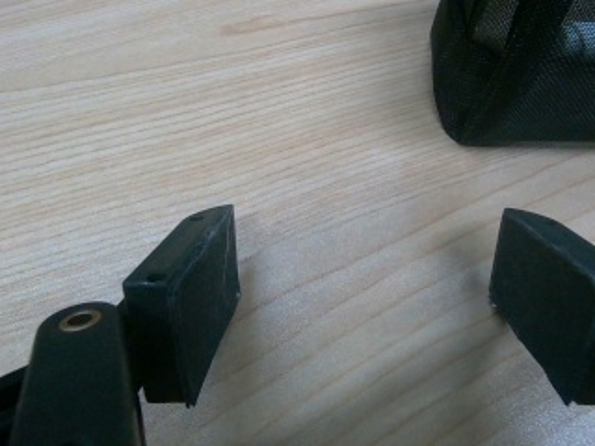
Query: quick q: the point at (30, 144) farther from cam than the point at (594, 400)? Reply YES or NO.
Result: YES
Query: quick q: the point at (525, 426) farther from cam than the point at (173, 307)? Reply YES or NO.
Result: YES
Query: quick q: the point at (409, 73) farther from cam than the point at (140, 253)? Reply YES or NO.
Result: YES
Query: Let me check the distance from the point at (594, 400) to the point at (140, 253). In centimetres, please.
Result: 10.8cm
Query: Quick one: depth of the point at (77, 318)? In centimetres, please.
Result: 6.6cm
